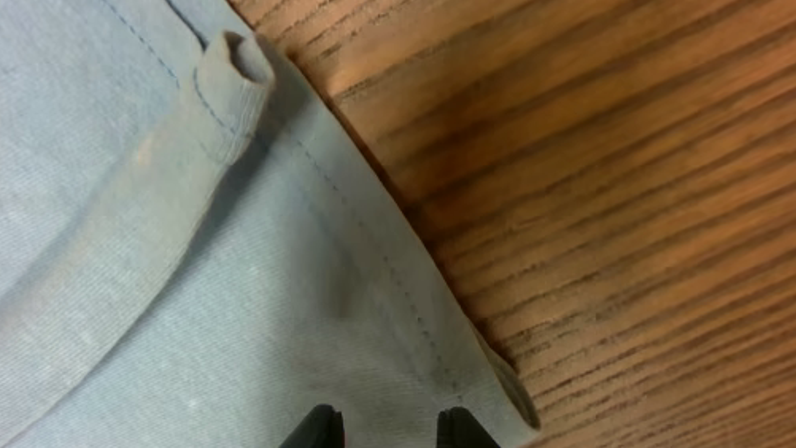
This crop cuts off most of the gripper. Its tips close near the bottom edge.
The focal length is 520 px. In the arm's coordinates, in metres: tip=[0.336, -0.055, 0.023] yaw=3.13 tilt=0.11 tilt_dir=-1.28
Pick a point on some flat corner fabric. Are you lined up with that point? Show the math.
Flat corner fabric: at (359, 328)
Spot straight below the gripper: (392, 352)
Gap right in the image ≈ -0.007 m
Gap up in the image ≈ 0.006 m
Image right, in the arm's axes = (cos(yaw), sin(yaw)) = (cos(3.13), sin(3.13)) = (-1.000, 0.012)
Image up, in the arm's axes = (-sin(yaw), cos(yaw)) = (-0.012, -1.000)
Move = gap right × image right + gap up × image up = -0.007 × (-1.000, 0.012) + 0.006 × (-0.012, -1.000) = (0.007, -0.006) m
Target = tip + move = (0.336, -0.055) + (0.007, -0.006) = (0.343, -0.061) m
Length of the move = √(0.007² + (-0.006)²) = 0.009 m
Lined up (within 0.02 m)? 0.009 < 0.02, so yes
